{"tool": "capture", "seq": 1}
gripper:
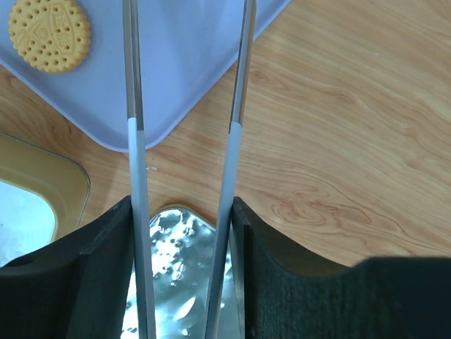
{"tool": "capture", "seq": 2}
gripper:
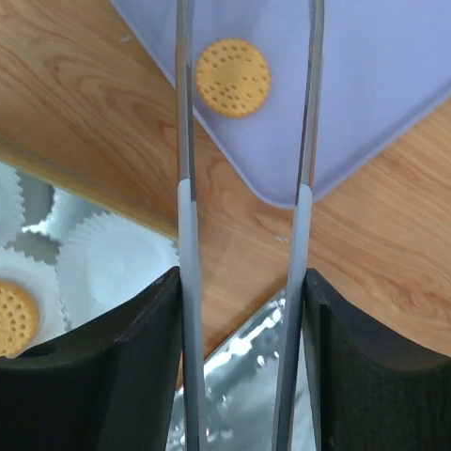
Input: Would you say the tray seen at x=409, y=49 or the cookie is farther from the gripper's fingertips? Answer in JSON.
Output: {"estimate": "tray"}
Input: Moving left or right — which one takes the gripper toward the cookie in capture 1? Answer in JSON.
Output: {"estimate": "left"}
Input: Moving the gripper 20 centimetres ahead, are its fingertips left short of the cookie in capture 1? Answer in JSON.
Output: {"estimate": false}
